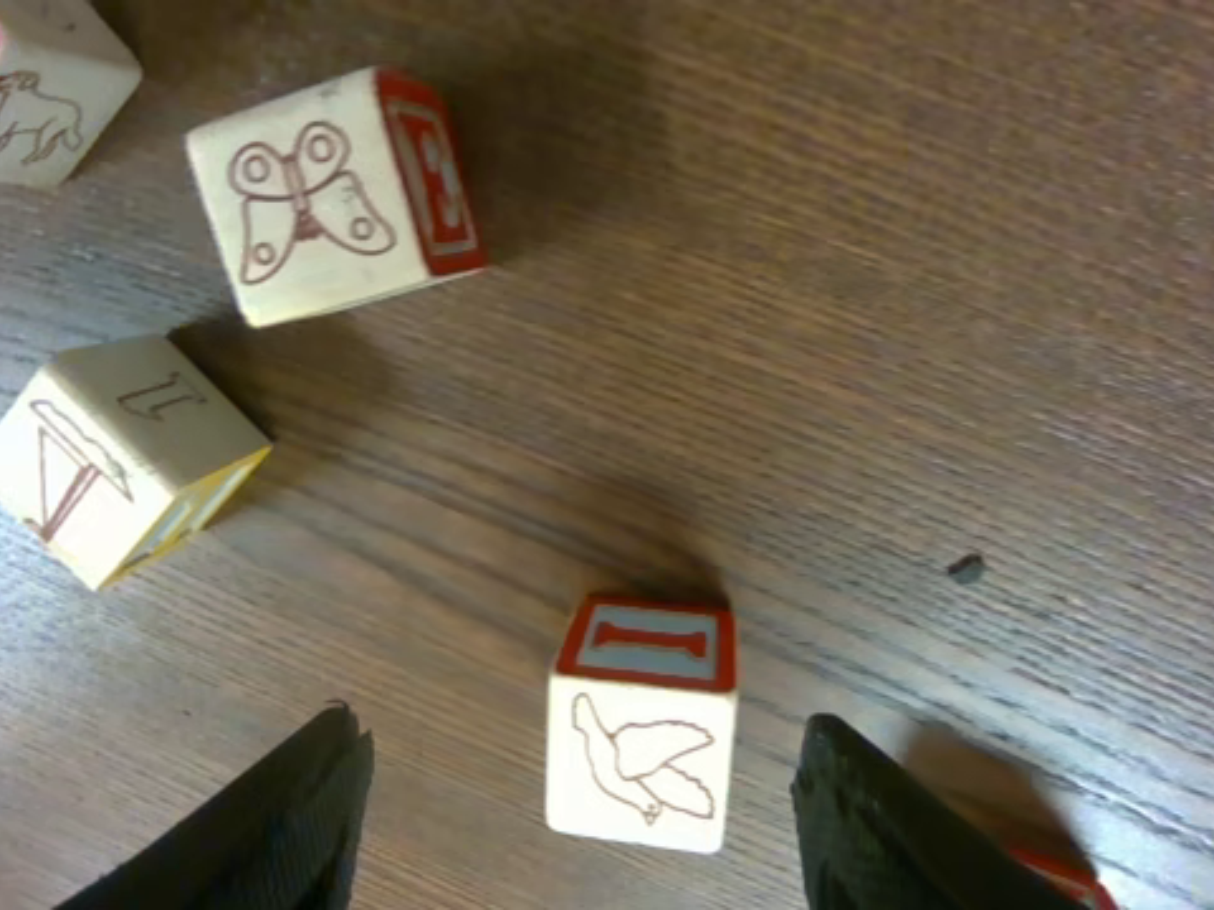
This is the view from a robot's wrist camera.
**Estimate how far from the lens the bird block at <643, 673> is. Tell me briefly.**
Looks like 13.0 cm.

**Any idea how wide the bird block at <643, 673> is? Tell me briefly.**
About 2.9 cm.

